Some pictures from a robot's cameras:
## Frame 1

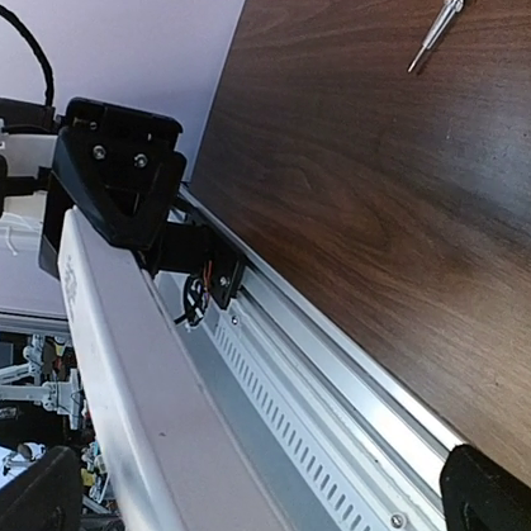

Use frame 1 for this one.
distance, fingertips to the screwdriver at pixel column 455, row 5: 30.5 cm
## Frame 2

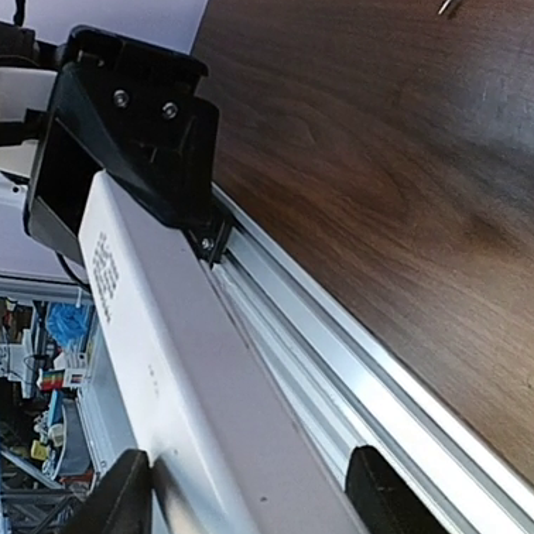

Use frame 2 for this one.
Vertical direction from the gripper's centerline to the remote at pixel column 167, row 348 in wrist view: Up
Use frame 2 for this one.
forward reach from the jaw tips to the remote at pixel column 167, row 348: 1.3 cm
